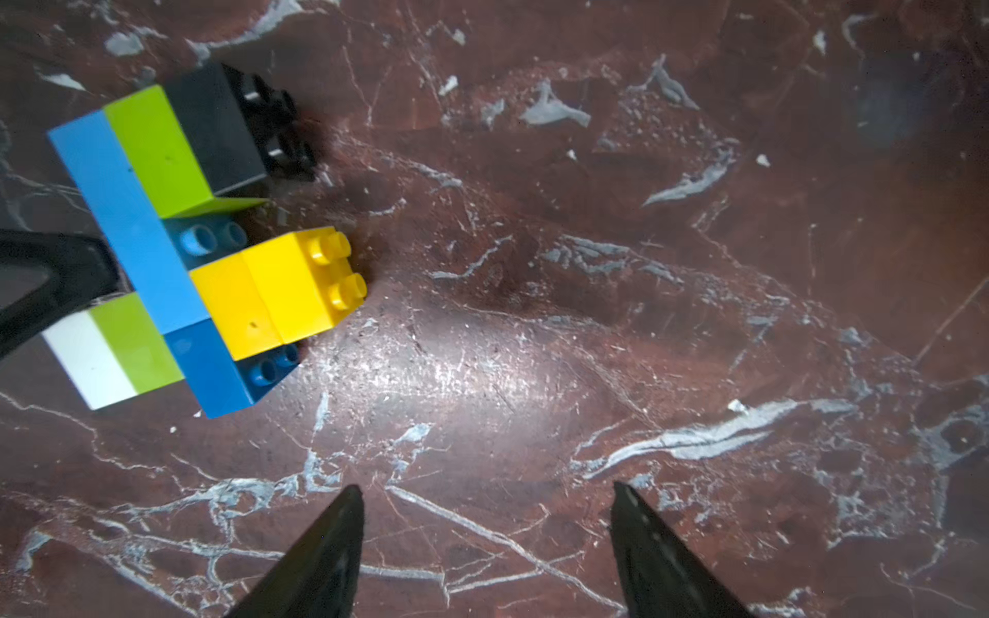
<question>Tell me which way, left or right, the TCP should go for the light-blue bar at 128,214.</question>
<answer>left</answer>
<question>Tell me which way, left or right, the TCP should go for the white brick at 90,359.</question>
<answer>left</answer>
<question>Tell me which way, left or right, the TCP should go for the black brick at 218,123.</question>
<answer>left</answer>
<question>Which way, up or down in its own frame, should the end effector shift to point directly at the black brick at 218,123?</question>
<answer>up</answer>
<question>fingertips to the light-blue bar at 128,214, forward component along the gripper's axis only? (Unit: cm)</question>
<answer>4.6 centimetres</answer>
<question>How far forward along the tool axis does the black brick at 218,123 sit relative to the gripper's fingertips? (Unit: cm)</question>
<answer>5.2 centimetres</answer>
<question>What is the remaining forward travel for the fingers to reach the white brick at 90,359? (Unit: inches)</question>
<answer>1.4 inches</answer>
